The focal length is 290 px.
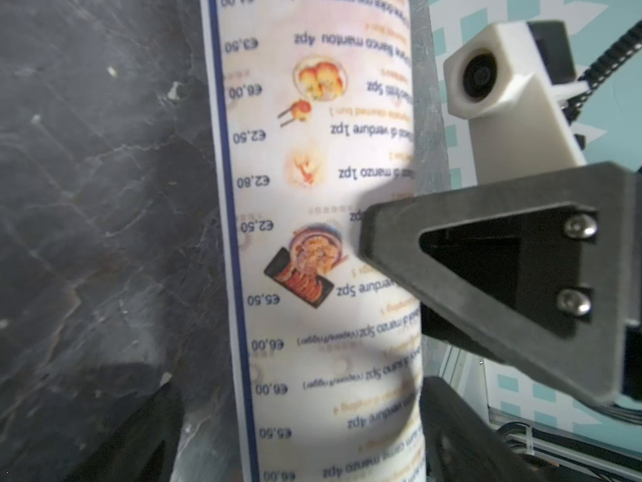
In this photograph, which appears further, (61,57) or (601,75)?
(601,75)

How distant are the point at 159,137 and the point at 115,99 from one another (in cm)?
1.6

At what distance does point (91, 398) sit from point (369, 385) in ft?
0.267

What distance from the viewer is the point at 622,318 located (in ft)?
0.330

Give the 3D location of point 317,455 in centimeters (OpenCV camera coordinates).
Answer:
(-0.1, 6.0, 8.9)

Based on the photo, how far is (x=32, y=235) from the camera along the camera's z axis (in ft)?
0.226

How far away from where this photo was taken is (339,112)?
3.44 inches

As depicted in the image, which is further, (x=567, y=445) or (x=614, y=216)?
(x=567, y=445)

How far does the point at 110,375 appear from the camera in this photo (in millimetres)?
83

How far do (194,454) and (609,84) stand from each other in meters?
0.498

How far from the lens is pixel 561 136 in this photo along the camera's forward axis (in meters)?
0.140

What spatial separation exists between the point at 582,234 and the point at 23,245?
165 mm

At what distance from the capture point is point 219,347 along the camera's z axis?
4.51 inches

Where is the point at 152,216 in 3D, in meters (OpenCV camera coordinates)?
(-0.057, -0.008, 0.094)

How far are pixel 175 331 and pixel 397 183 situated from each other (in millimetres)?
90

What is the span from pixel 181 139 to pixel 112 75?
0.026 metres

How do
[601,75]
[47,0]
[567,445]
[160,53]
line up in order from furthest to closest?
[567,445] > [601,75] > [160,53] > [47,0]

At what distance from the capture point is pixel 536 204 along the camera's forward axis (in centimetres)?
10.0

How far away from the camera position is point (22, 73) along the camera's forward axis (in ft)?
0.221

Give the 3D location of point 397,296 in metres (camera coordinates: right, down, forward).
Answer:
(0.024, 0.017, 0.098)

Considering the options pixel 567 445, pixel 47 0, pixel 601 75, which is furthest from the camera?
pixel 567 445

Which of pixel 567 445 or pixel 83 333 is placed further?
pixel 567 445

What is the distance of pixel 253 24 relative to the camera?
8.2 centimetres
